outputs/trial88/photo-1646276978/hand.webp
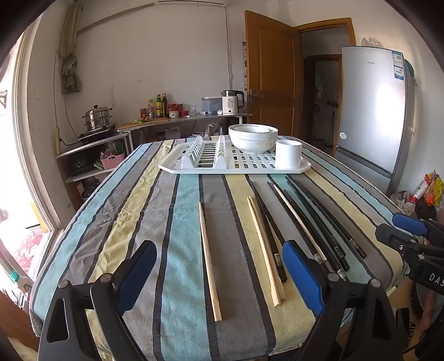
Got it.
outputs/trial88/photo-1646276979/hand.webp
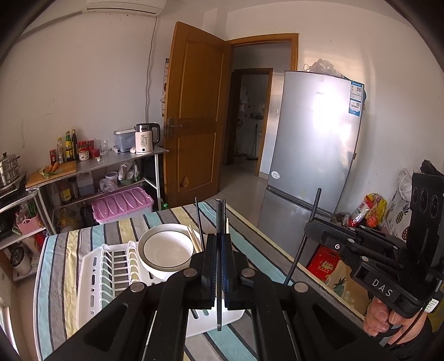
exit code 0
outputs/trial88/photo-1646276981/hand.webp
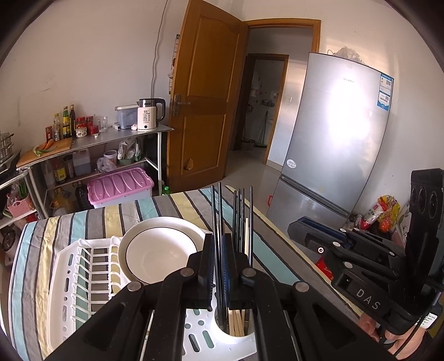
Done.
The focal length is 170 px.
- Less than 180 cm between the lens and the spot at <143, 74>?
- yep
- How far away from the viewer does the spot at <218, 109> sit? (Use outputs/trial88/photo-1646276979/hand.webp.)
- 171 cm
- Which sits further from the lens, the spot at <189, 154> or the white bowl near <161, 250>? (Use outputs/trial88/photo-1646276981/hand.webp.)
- the spot at <189, 154>
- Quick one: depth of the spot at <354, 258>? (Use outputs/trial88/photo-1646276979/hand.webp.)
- 9 cm
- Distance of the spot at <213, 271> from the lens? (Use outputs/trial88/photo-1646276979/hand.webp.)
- 8 cm
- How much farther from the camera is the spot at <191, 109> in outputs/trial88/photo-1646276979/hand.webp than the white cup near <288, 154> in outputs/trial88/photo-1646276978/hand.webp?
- 108 cm
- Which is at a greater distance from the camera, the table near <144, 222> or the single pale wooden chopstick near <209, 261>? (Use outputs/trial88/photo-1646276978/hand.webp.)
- the table
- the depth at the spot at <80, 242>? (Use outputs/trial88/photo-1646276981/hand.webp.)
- 26 cm
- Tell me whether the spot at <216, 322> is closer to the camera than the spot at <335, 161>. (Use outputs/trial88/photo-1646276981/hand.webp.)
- yep
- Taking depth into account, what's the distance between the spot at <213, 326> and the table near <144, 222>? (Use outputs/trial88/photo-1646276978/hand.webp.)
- 19 cm
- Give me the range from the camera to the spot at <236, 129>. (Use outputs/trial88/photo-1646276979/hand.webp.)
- 337 cm
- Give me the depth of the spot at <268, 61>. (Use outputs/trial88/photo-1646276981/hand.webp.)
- 232 cm
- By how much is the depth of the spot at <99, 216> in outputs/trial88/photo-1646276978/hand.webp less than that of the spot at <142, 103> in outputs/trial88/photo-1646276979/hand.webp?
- 114 cm
